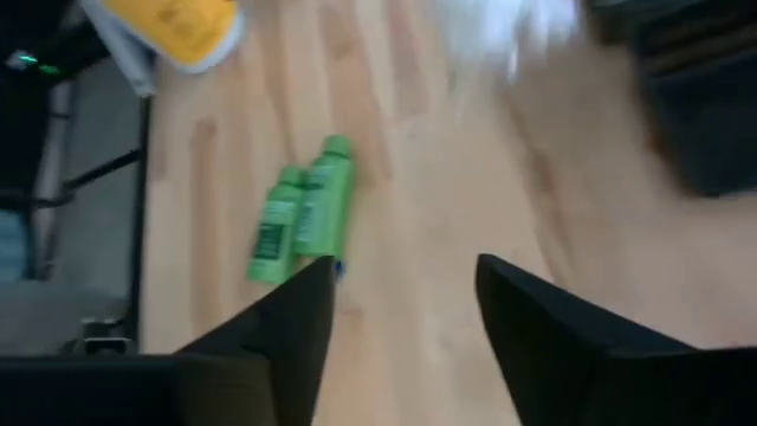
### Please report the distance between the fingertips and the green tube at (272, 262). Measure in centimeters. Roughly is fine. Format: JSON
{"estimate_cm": 21}

